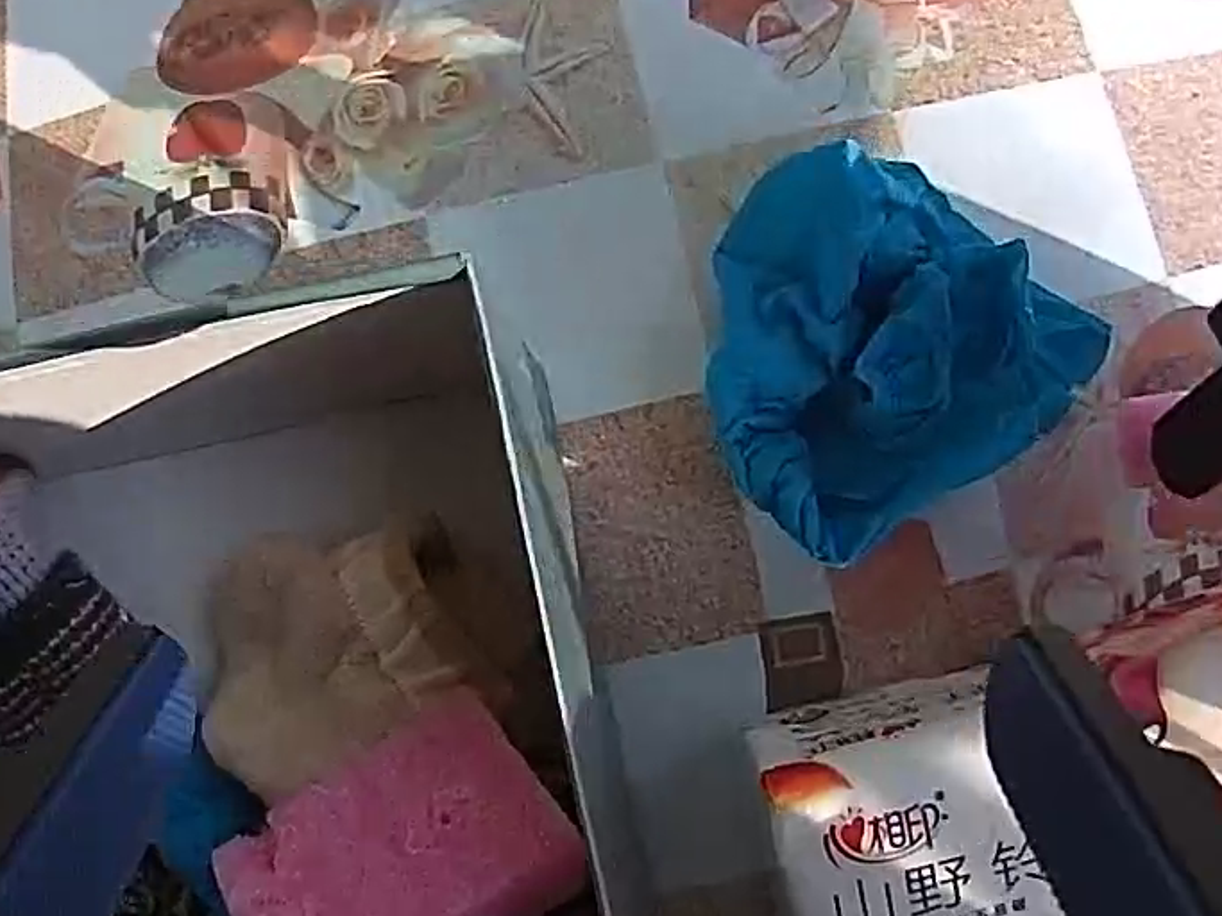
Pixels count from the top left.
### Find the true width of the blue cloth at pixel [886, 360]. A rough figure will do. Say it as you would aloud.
Eight centimetres

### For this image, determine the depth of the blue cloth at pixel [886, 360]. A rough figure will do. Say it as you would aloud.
Twenty-four centimetres

